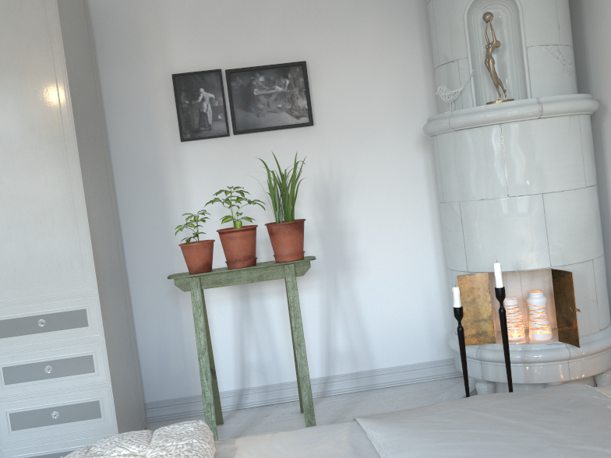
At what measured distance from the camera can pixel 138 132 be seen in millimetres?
3507

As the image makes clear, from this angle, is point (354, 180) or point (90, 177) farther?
point (354, 180)

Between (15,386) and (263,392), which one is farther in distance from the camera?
(263,392)

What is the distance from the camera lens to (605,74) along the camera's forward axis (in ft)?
10.2

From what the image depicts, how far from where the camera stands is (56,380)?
281 centimetres

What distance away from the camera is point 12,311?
2778 mm

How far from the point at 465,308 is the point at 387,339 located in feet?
2.38

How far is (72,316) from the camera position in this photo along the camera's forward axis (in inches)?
110

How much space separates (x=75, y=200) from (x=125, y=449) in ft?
5.03

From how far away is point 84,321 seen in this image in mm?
2808

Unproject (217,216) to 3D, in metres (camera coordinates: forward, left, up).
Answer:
(3.56, 0.45, 0.07)

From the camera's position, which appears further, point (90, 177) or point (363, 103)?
point (363, 103)

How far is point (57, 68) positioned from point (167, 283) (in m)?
1.27

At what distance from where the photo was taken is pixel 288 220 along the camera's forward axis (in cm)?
309

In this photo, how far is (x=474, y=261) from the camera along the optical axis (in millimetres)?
3044

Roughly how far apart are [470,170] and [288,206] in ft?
2.65

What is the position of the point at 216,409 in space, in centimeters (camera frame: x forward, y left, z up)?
(334, 43, -87)

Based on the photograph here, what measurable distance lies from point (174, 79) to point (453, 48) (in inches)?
54.8

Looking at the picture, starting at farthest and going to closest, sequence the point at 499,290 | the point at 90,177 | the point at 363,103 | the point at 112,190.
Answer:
the point at 363,103 → the point at 112,190 → the point at 90,177 → the point at 499,290

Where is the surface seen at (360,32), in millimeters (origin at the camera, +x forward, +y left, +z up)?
(3570, -284, 1019)

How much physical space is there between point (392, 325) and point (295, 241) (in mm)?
905

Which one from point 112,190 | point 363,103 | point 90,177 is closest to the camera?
point 90,177

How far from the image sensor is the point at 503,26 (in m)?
3.01
